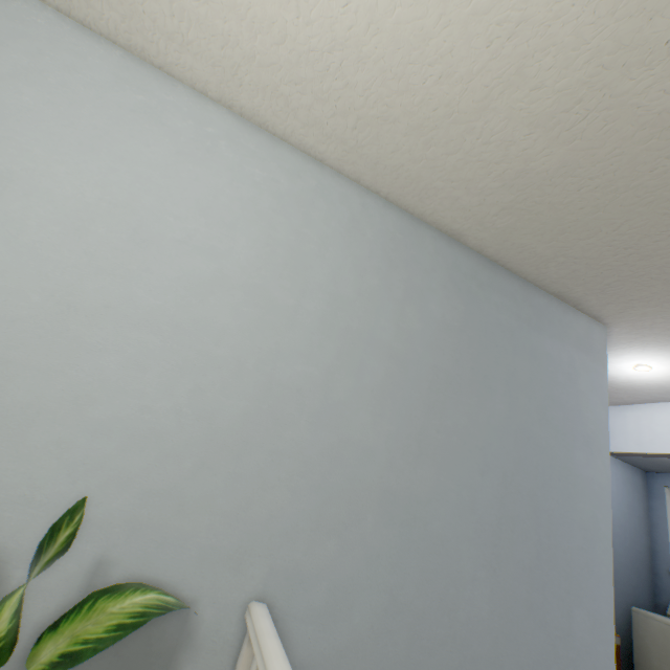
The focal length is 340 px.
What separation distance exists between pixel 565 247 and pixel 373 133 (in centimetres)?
106

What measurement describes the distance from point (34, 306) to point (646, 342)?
3.02m

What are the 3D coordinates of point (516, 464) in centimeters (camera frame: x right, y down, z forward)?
(82, 58, 151)

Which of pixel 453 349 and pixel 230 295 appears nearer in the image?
pixel 230 295

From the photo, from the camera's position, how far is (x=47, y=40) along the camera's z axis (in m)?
1.27

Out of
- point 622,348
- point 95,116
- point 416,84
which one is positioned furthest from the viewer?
point 622,348

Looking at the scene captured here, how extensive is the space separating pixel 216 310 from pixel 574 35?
1.37 metres

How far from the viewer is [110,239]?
1.15 metres

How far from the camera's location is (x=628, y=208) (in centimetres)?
135

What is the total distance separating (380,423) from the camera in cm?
133

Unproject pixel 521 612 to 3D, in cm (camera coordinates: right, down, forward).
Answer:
(73, 109, 132)

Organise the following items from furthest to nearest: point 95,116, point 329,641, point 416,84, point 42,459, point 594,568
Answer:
point 594,568 → point 95,116 → point 416,84 → point 329,641 → point 42,459

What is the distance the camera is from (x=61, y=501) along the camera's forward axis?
0.92 meters

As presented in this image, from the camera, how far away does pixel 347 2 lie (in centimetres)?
103

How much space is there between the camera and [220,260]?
4.18 ft

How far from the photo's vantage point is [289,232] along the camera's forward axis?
1418 millimetres

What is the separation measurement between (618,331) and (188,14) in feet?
8.69

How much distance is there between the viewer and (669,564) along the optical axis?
152 inches

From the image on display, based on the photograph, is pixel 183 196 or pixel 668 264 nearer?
pixel 183 196

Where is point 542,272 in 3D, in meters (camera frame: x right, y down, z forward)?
(1.11, -0.33, 1.80)

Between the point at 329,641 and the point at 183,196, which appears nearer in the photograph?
the point at 329,641

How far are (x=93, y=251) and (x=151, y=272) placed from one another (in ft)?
0.60

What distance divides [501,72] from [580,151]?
42cm
